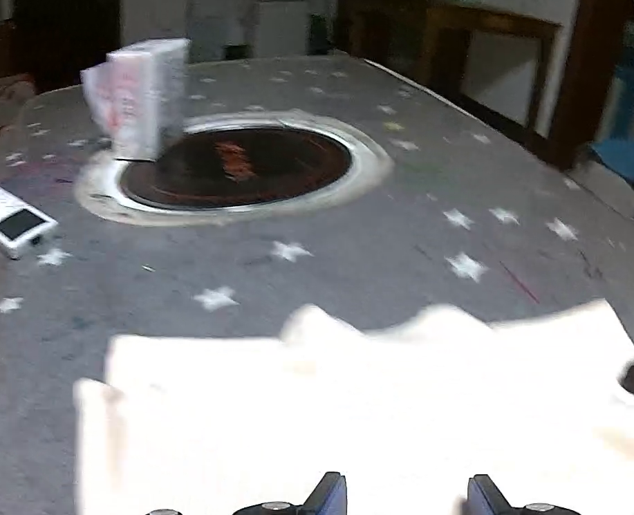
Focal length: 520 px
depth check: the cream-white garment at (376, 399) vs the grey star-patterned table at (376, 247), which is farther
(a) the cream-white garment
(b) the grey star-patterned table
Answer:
b
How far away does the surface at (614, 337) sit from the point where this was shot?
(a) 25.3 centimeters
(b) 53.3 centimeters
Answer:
a
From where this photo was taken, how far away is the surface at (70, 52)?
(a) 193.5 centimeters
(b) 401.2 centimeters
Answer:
b
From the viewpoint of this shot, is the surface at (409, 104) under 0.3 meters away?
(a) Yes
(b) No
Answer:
b
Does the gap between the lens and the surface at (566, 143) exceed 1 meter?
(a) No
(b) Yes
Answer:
b
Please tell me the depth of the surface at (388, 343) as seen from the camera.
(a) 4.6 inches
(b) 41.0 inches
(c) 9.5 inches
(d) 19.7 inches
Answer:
c
